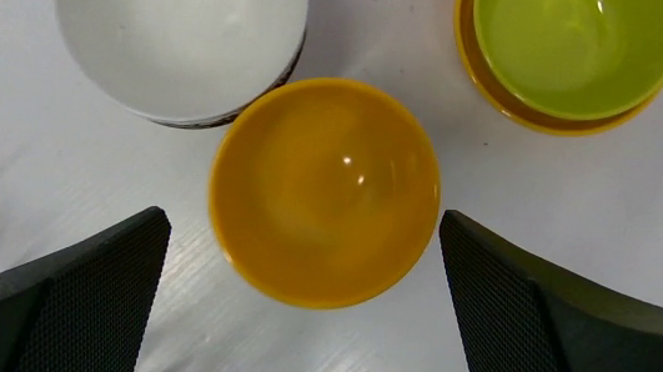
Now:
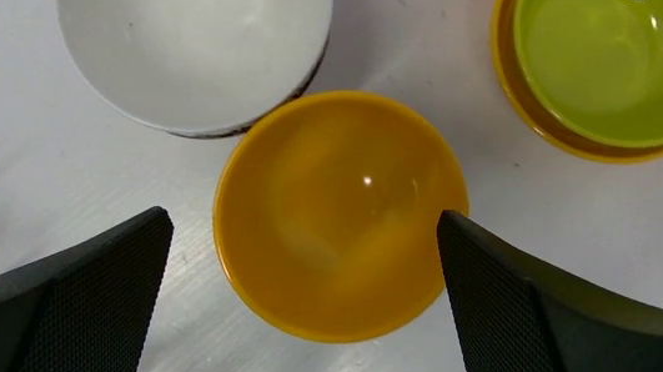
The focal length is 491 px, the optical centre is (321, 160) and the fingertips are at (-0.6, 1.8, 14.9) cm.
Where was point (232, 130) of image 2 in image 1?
[221, 119]
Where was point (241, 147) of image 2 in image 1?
[230, 135]
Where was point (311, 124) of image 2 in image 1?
[294, 109]
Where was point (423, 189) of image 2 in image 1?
[399, 166]
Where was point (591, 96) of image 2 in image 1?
[549, 77]
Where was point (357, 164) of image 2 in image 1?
[337, 145]
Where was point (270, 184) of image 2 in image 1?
[258, 167]
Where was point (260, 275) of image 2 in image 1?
[254, 250]
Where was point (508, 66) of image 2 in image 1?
[472, 54]
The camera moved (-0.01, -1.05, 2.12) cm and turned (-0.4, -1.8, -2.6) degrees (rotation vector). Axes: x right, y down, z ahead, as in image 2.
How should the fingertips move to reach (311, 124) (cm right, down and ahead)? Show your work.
In image 1: (294, 109)
Lens distortion: small
Corrected for the turn = (294, 109) rotated by (0.4, 1.8, 2.6) degrees = (312, 105)
Shift in y = 105 - 124 = -19 px
Pixels from centre = 105 - 160 = -55 px
Depth = (focal length · move down - pixels from centre · move ahead) / shift = (491 · (-1.05) - (-55) · 2.12) / (-19) = (-515.55 - (-116.6)) / (-19) = -398.95 / (-19) = 21.0 cm
Right of the camera = (x - centre x) · depth / focal length = (311 - 321) · 21.0 / 491 = -0.4 cm
Down from the camera = (y - centre y) · depth / focal length = (124 - 160) · 21.0 / 491 = -1.5 cm
From the fingertips = (right, down, depth) - fingertips = (-0.4, -1.5, 21.0) - (-0.6, 1.8, 14.9) = (0.2, -3.3, 6.1) cm
Is that point where the fingertips would close? no
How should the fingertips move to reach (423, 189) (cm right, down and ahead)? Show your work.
In image 1: (399, 166)
Lens distortion: small
Corrected for the turn = (399, 166) rotated by (0.4, 1.8, 2.6) degrees = (415, 166)
Shift in y = 166 - 189 = -23 px
Pixels from centre = 166 - 160 = 6 px
Depth = (focal length · move down - pixels from centre · move ahead) / shift = (491 · (-1.05) - 6 · 2.12) / (-23) = (-515.55 - 12.72) / (-23) = -528.27 / (-23) = 23.0 cm
Right of the camera = (x - centre x) · depth / focal length = (423 - 321) · 23.0 / 491 = 4.8 cm
Down from the camera = (y - centre y) · depth / focal length = (189 - 160) · 23.0 / 491 = 1.4 cm
From the fingertips = (right, down, depth) - fingertips = (4.8, 1.4, 23.0) - (-0.6, 1.8, 14.9) = (5.4, -0.4, 8.1) cm
Is that point where the fingertips would close? no
